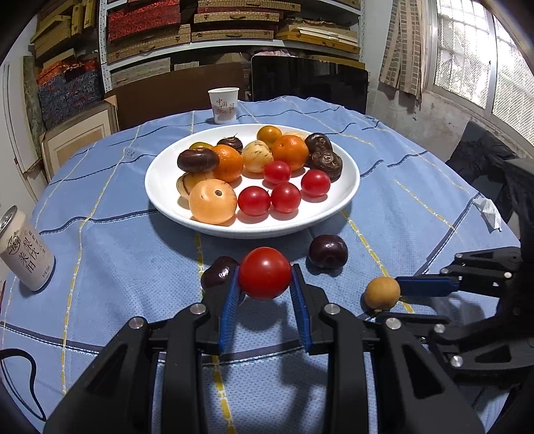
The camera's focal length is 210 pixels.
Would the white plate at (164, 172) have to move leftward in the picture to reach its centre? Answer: No.
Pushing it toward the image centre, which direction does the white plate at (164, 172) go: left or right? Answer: Right.
